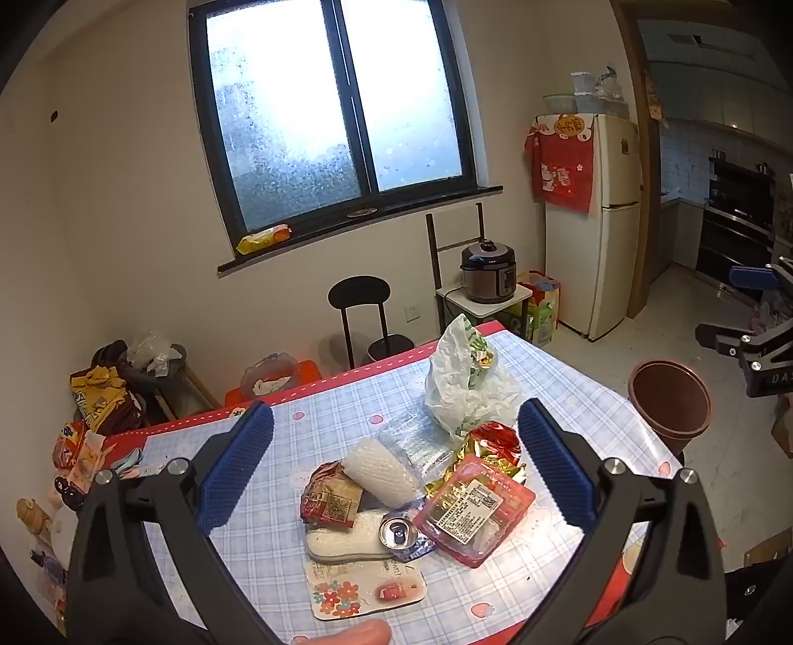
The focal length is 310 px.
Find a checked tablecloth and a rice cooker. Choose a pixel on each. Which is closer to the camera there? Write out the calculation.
Checked tablecloth: pixel (278, 556), depth ≈ 35.3 cm
Rice cooker: pixel (488, 273), depth ≈ 137.9 cm
Comparison: 35.3 < 137.9
Closer: checked tablecloth
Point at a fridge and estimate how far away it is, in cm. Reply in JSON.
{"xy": [595, 219], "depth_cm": 134.8}
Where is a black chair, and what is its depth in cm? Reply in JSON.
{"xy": [359, 292], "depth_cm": 118.3}
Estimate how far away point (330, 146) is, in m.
1.312
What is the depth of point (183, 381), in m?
1.209
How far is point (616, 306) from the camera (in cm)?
164.5
